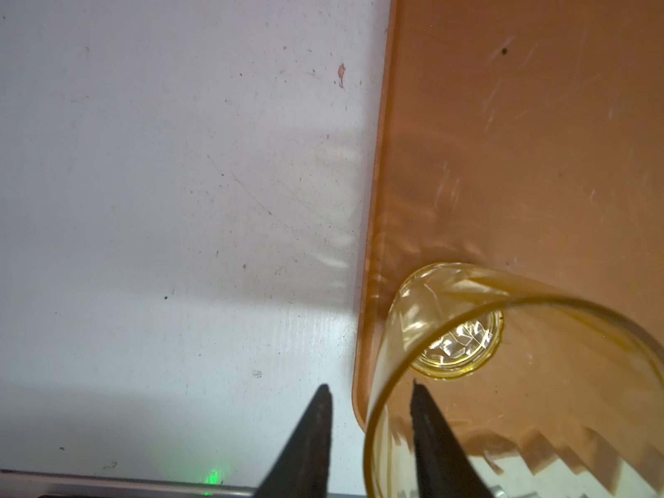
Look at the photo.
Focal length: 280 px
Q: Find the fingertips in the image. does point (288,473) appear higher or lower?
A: lower
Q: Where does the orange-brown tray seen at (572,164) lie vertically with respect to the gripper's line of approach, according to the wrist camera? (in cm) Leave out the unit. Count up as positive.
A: 5.6
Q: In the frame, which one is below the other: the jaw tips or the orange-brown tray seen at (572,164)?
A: the jaw tips
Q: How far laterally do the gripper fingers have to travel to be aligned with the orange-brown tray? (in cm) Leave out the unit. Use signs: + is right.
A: 10.9
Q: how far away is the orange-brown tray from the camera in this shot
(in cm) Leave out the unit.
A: 14.9
